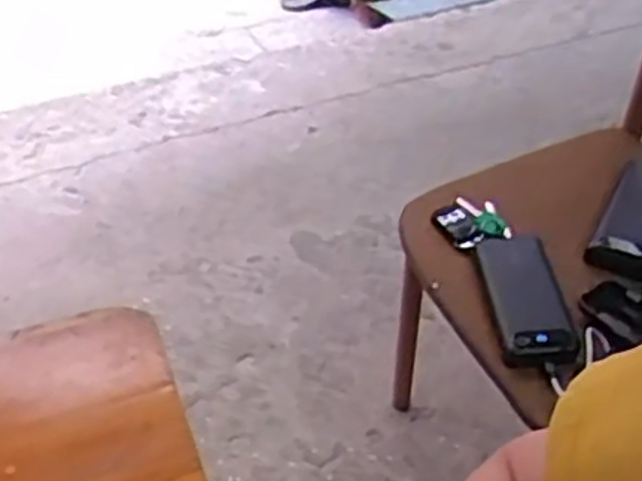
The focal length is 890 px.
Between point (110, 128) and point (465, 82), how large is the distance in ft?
2.36

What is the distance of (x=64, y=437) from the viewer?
0.47 meters

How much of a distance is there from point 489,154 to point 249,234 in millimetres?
544

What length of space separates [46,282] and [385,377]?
577mm

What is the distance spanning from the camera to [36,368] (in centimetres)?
49.6

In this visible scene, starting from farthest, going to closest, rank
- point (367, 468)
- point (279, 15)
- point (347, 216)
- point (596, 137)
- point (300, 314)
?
point (279, 15) > point (347, 216) > point (300, 314) > point (367, 468) > point (596, 137)

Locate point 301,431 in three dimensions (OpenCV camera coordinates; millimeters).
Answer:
(-28, 275, 1271)

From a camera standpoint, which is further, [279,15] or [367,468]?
[279,15]

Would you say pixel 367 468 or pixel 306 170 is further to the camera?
pixel 306 170

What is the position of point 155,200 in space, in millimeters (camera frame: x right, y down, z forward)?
(-294, -72, 1567)

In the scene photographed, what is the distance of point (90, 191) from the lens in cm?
157.7

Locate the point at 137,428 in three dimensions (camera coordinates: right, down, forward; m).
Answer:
(-0.097, 0.099, 0.462)

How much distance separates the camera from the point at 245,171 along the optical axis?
5.247ft

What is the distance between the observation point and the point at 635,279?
93.3 centimetres

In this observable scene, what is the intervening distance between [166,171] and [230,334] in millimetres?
385

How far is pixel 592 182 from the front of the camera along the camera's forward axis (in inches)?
41.37

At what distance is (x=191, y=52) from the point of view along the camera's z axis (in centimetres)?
207.7

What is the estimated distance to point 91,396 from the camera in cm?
48.3

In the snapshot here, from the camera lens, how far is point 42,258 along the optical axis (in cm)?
147.4

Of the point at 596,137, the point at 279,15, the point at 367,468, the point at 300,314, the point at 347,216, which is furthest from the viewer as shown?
the point at 279,15

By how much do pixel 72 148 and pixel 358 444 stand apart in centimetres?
81.4

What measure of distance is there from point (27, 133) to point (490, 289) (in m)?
1.10

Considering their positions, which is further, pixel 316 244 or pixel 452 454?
pixel 316 244
